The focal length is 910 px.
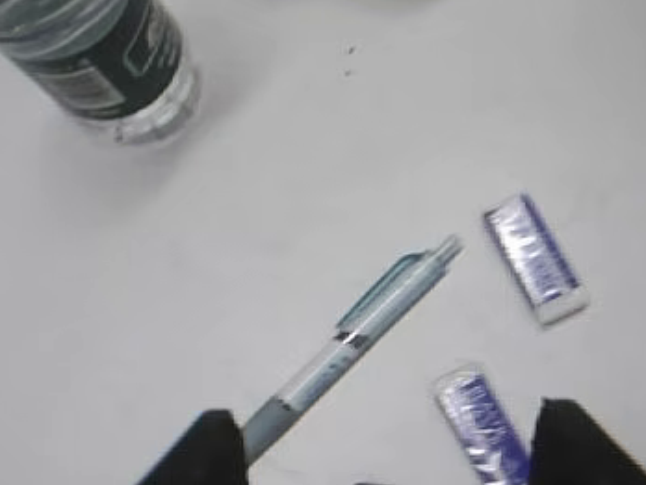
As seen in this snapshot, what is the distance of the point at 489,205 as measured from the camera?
1.211 feet

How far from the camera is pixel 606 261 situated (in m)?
0.354

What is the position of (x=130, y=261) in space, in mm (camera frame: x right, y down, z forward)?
(-79, 8, 386)

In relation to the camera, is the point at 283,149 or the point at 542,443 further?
the point at 283,149

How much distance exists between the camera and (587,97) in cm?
37.7

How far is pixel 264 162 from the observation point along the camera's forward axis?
391mm

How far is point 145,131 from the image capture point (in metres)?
0.392

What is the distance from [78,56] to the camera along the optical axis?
335mm

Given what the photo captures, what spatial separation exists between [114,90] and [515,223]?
0.538 ft

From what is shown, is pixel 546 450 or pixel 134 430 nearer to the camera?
pixel 546 450

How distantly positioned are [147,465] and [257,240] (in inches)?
3.90

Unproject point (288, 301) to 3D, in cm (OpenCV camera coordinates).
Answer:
(-1.4, 2.4, 37.0)

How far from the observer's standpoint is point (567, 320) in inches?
13.76

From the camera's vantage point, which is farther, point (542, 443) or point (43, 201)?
point (43, 201)

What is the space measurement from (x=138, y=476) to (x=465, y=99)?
7.98 inches

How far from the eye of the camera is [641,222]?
357 mm

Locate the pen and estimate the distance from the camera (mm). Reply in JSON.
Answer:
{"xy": [340, 340], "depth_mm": 361}

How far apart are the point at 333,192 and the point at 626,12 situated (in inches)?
5.80
